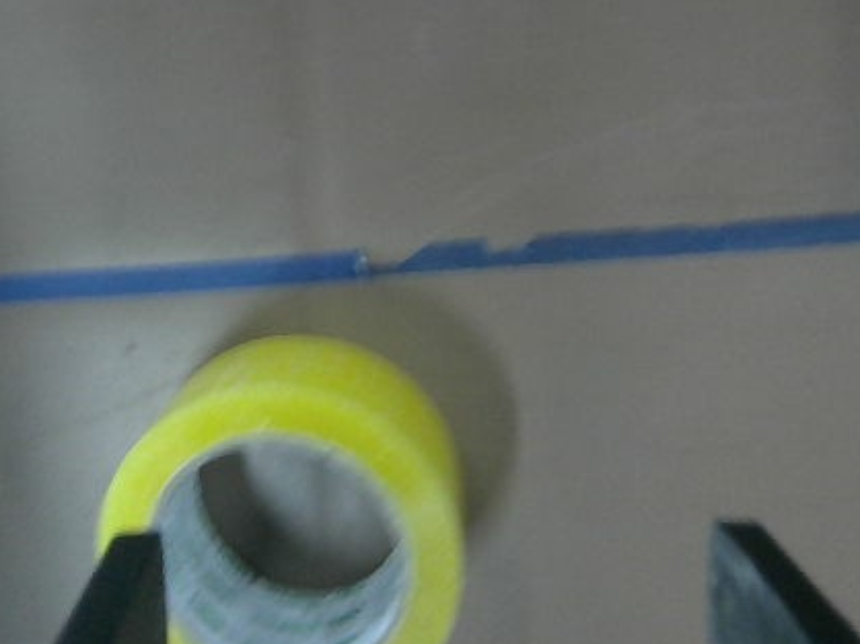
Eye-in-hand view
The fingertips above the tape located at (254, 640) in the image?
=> yes
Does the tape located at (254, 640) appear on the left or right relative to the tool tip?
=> left
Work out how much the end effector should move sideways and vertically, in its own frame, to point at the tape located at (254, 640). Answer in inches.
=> 1.9 in to the left, 3.7 in down
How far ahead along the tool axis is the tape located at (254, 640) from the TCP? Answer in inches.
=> 5.5 in
